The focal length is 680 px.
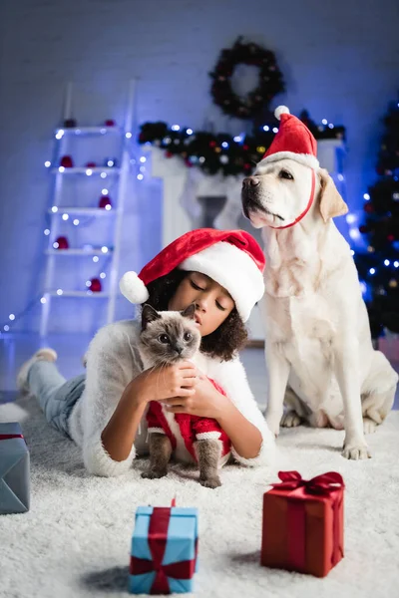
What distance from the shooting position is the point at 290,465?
1.93 metres

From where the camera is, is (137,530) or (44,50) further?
(44,50)

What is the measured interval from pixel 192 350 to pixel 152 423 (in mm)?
280

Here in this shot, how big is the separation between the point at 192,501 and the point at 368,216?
4389 millimetres

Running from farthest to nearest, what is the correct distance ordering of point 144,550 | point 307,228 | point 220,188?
point 220,188 → point 307,228 → point 144,550

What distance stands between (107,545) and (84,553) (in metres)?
0.05

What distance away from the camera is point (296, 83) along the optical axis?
6102mm

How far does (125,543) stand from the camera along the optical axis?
1.31 m

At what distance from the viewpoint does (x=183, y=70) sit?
6309 mm

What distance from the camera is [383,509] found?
1.55 m

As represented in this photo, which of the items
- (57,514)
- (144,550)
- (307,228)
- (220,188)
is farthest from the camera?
(220,188)

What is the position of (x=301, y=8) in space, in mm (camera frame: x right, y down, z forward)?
(912, -2594, 6090)

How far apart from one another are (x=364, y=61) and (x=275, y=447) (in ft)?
16.2

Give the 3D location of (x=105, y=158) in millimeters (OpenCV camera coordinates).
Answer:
(-881, -1311, 6383)

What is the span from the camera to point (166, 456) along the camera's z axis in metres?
1.76

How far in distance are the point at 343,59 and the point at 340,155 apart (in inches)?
34.5

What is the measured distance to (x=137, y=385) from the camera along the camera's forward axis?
5.33 ft

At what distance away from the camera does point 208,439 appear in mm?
1685

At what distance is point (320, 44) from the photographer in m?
6.09

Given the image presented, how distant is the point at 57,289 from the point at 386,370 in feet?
14.8

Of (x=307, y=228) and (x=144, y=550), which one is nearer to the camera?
(x=144, y=550)

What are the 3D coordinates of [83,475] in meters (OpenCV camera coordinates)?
(-0.30, 0.46, 1.77)

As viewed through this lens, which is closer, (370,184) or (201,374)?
(201,374)
